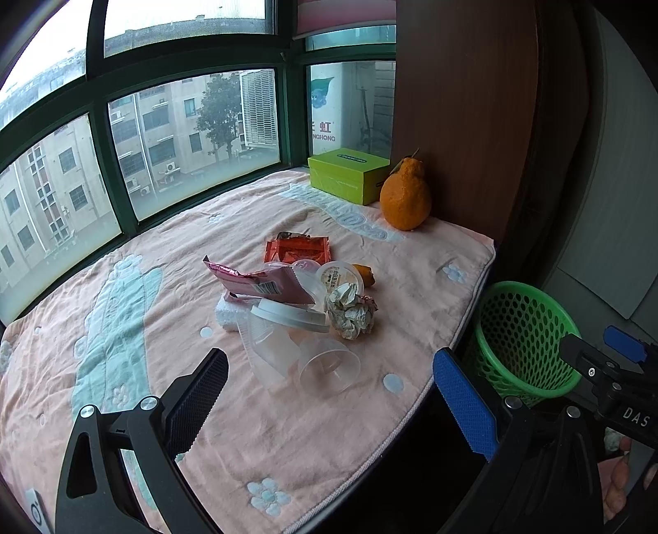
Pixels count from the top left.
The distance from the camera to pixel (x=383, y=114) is 102.9 cm.
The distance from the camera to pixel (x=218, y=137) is 64.2 cm.
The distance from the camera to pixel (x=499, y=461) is 4.1 cm.
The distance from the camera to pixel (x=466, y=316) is 32.6 cm.
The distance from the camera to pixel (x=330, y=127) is 97.0 cm.
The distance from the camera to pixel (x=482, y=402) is 6.5 cm.
